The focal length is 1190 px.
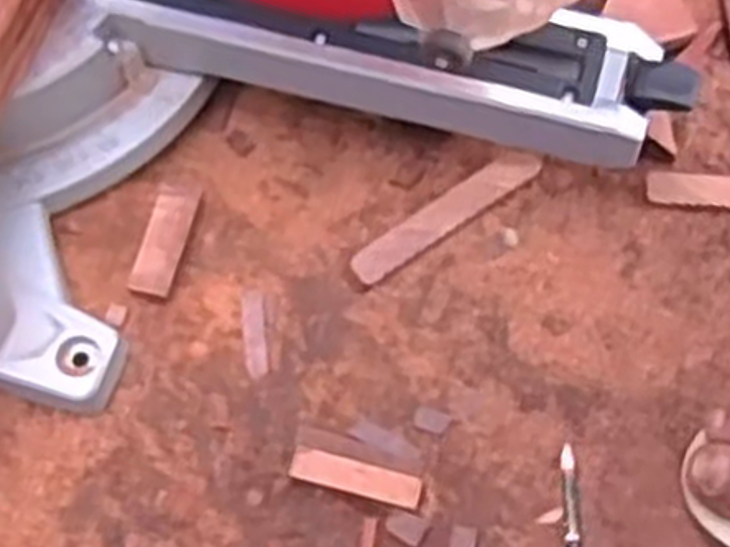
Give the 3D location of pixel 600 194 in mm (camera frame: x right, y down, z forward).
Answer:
(135, -45, 678)

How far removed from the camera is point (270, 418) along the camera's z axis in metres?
0.614

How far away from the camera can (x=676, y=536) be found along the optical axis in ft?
1.953

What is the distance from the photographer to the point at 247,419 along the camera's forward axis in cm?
61.3

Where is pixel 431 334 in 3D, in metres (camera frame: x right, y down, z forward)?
(0.036, 0.032, 0.637)

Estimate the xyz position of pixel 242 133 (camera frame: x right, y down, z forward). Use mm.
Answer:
(-70, -80, 685)

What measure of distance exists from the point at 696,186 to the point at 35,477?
0.387 meters

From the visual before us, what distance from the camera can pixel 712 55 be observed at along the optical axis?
2.337ft

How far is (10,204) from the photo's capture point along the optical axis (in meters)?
0.626

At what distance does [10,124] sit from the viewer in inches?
25.11

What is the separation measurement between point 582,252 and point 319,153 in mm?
160

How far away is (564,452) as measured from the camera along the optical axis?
0.613 metres

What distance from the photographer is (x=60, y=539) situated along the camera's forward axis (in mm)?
585

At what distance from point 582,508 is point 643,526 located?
3.1cm

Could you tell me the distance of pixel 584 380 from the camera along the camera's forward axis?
628 millimetres

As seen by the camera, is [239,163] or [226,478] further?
[239,163]

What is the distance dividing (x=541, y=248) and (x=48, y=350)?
266 mm

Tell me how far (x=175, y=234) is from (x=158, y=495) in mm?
136

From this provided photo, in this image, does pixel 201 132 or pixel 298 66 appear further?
pixel 201 132

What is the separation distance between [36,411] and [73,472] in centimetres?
3.8

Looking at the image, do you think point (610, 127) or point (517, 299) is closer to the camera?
point (610, 127)
